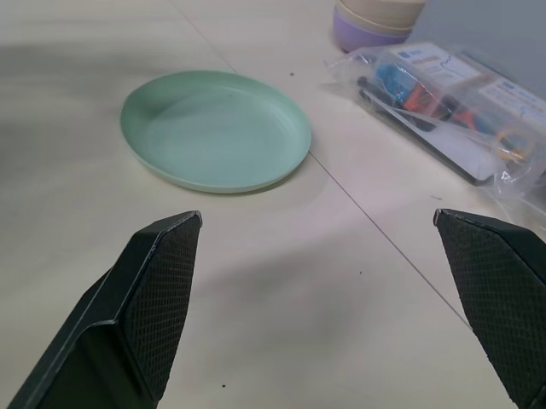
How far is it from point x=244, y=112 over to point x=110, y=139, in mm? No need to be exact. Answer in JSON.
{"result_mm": 151}

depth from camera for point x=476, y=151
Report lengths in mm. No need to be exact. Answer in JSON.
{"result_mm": 391}

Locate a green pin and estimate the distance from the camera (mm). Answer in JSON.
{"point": null, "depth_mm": null}

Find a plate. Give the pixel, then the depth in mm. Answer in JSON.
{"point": [213, 129], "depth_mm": 369}

